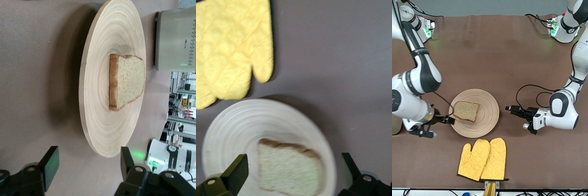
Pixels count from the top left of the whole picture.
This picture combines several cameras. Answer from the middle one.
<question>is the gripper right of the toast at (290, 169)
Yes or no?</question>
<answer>yes</answer>
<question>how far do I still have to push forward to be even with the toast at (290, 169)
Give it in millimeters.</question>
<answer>162 mm from the fingertips.</answer>
